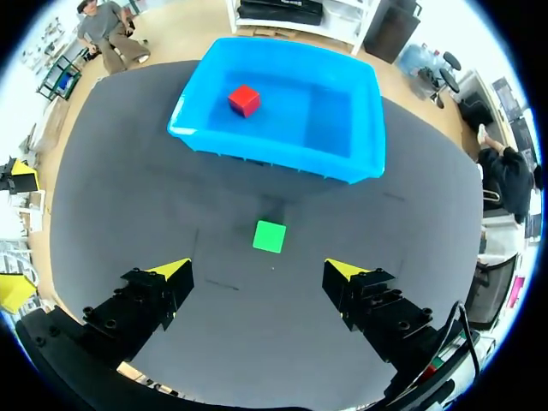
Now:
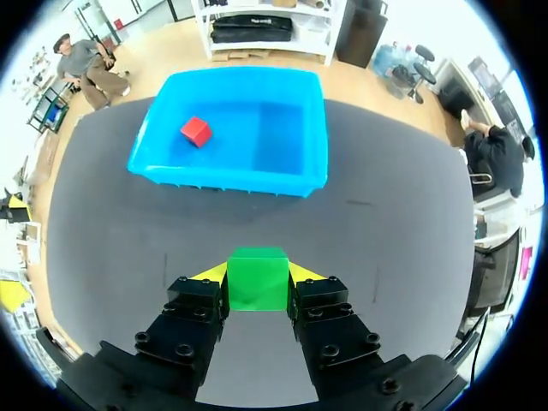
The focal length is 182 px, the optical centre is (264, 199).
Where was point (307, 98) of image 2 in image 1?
[358, 87]
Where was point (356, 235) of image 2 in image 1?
[389, 226]
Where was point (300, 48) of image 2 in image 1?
[329, 34]
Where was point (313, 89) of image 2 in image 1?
[369, 79]
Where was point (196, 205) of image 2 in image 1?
[238, 178]
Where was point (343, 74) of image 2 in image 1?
hidden
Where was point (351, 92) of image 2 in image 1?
hidden
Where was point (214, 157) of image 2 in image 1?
[261, 129]
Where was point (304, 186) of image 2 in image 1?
[359, 173]
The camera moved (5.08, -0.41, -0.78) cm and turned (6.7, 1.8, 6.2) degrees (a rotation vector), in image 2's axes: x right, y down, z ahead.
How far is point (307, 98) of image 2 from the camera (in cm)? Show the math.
Same point in image 1: (358, 87)
Lens distortion: too large to triangulate
Estimated depth ≈ 23.1 cm
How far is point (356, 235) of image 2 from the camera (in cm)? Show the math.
Same point in image 1: (389, 226)
Lens distortion: too large to triangulate
Estimated depth ≈ 22.1 cm
